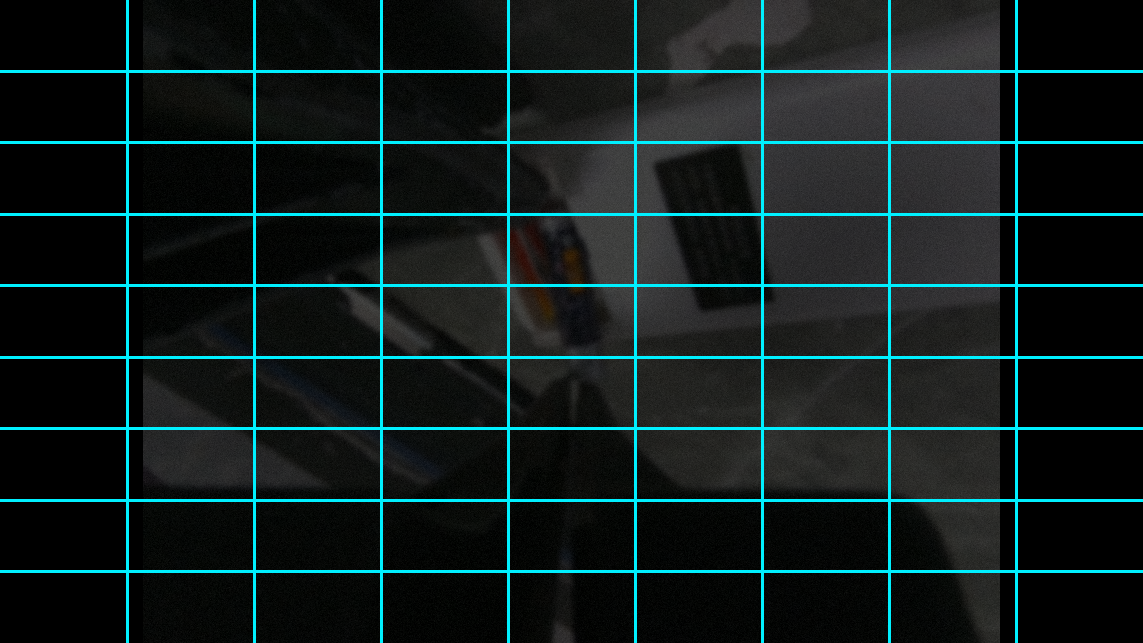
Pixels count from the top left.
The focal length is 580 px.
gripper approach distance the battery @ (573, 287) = 1.0 cm
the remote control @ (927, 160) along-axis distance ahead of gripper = 0.6 cm
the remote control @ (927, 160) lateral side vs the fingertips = Right
